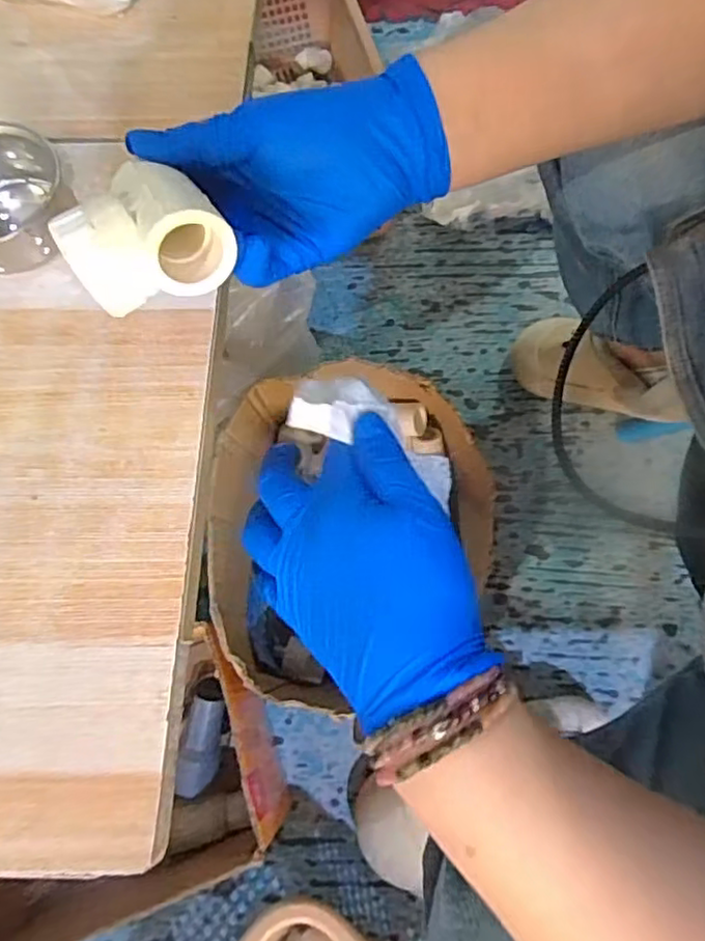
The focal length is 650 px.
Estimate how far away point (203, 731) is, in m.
0.61
